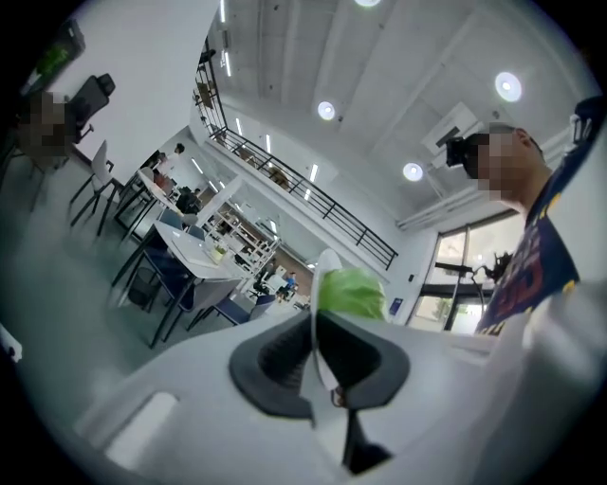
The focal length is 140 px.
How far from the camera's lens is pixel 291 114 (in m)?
4.70

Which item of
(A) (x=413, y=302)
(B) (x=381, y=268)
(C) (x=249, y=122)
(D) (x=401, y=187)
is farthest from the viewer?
(C) (x=249, y=122)

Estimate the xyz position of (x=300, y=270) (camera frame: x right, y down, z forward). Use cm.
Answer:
(-54.7, 153.8, 747.0)

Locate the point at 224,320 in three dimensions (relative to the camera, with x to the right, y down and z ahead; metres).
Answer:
(-1.332, 1.227, 1.852)

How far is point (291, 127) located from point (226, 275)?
19.703ft

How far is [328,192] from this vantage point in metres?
4.82

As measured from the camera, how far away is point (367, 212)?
4.80 meters

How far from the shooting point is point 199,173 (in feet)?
22.60

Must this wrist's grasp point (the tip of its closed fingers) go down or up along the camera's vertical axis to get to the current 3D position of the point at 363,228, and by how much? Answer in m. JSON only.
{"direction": "up", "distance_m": 0.472}

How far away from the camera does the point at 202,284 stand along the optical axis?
81.1 cm

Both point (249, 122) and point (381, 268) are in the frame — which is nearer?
point (381, 268)

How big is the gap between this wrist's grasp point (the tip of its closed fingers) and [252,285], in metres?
5.33

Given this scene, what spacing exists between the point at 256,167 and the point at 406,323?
20.923 ft

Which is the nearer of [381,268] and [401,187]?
[381,268]

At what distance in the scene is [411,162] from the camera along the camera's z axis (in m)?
3.72

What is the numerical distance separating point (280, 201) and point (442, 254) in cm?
477.6

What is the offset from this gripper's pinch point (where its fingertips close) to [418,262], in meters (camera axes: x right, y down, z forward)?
(2.941, 0.531, 3.238)

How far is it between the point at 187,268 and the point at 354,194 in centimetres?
516.0

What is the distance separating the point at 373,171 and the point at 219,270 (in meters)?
5.60

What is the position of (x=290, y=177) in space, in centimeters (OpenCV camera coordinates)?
(-66.9, -216.6, 456.9)

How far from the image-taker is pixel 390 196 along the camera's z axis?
15.724 feet

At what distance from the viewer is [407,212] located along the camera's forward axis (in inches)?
188.71

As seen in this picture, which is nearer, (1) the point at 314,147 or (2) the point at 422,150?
(2) the point at 422,150

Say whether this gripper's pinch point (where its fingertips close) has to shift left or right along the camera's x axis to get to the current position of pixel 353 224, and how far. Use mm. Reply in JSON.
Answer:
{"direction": "right", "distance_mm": 1337}

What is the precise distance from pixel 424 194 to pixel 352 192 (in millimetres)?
2672

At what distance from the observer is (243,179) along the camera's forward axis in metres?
3.90

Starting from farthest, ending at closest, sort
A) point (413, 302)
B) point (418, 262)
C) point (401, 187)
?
point (401, 187), point (418, 262), point (413, 302)
